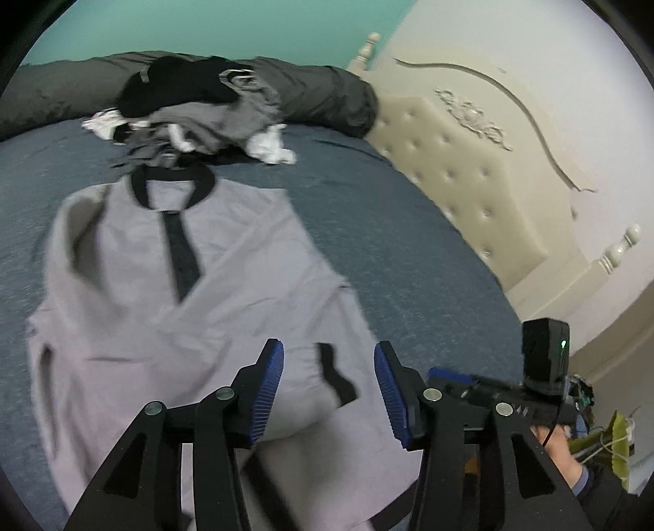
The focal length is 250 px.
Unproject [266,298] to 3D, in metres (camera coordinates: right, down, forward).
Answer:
(-0.080, 0.021, 0.325)

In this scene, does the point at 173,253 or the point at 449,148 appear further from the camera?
the point at 449,148

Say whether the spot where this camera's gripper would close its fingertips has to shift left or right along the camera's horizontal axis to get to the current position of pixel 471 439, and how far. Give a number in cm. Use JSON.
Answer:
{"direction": "right", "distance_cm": 4.8}

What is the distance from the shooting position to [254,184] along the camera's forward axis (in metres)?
0.499

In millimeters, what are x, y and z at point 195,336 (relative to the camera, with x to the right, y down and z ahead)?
(-147, 60, 252)

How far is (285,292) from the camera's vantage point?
13.52 inches

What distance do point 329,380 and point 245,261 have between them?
0.638 feet

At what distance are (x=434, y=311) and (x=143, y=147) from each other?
696 mm

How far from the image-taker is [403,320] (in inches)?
17.02

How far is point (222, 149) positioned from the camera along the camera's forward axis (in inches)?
19.28

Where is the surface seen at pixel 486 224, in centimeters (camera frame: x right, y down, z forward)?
(50.6, -18.5, 68.1)

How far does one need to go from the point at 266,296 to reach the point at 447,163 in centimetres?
75.3

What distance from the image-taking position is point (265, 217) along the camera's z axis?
412 mm

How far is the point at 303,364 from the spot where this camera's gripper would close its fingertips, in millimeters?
176

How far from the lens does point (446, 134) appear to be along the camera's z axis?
0.686m

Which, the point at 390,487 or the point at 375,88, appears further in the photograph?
the point at 375,88

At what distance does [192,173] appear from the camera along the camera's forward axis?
0.398 m

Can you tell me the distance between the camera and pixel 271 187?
521mm

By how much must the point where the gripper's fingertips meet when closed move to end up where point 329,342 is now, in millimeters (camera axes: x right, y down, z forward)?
(2, 44, 198)

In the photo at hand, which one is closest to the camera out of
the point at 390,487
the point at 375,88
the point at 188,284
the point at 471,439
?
the point at 471,439

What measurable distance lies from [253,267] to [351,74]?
3.043 feet

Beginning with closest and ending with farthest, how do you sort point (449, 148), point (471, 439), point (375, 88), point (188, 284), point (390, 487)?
1. point (471, 439)
2. point (390, 487)
3. point (188, 284)
4. point (449, 148)
5. point (375, 88)

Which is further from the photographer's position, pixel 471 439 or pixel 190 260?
pixel 190 260

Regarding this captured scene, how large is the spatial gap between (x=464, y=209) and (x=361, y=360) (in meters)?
0.662

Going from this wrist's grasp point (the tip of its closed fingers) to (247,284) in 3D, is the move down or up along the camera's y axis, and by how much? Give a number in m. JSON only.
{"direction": "up", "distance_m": 0.033}

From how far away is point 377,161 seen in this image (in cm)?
84.0

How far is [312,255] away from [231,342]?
0.195 m
